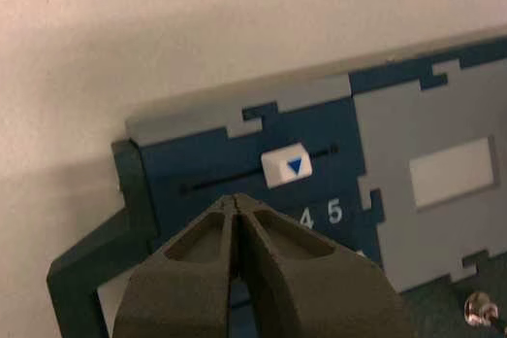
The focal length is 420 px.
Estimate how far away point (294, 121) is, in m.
0.183
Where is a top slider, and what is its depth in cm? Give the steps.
Pixel: (286, 165)
Edges: (264, 171), (309, 158)
Size in the image = sqrt((309 - 264)**2 + (171 - 158)**2) = 47 px
True size ~ 2.0 cm
Depth = focal length * true size / size in the image = 420 * 2.0 / 47 = 17.9 cm
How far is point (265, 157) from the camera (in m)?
0.175
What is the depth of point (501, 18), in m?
0.312
